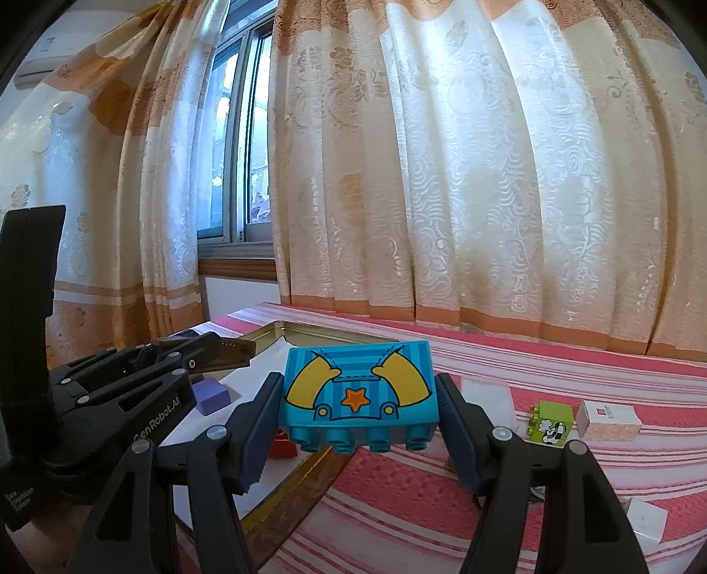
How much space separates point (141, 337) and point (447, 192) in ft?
3.937

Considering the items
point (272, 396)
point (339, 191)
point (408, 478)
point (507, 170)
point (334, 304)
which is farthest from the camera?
point (334, 304)

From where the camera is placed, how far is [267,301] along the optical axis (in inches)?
30.74

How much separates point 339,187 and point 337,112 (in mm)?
168

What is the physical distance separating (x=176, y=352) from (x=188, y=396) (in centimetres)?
4.4

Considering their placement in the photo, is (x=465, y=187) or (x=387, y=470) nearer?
(x=387, y=470)

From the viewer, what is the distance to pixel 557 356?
0.358 metres

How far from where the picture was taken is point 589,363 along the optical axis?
1.040ft

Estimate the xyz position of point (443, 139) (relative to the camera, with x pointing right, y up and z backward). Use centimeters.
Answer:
(16.7, 28.0, -45.4)

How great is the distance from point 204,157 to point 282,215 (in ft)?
1.735

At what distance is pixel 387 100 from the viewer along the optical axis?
0.439 m

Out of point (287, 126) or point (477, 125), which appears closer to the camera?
point (477, 125)

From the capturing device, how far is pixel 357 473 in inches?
7.35

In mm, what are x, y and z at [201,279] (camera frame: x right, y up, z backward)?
(-561, 34, -923)

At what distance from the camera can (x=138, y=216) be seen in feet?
2.825

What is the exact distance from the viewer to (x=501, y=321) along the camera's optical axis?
0.447 metres

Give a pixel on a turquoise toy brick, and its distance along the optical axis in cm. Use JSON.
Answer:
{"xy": [359, 392], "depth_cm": 10.3}

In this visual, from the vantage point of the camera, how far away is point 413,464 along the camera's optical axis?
19.3 centimetres
